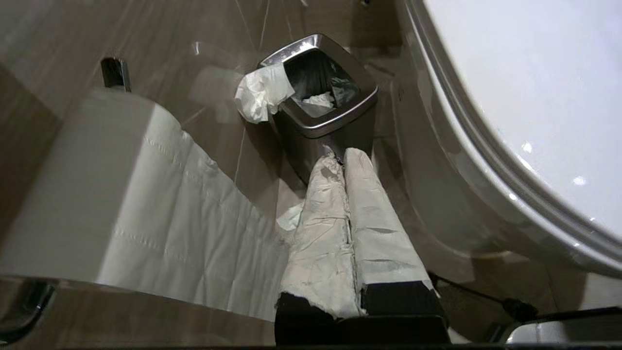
z offset the surface at (238,47) from the surface at (113,264): 40.9 centimeters
the surface at (29,208) or the surface at (301,124) in front: the surface at (29,208)
the surface at (423,188) camera depth: 68.4 centimeters
est. distance the surface at (423,188) to the surface at (113,264): 63.4 centimeters
nearer item, the surface at (363,51) vs the surface at (56,186): the surface at (56,186)
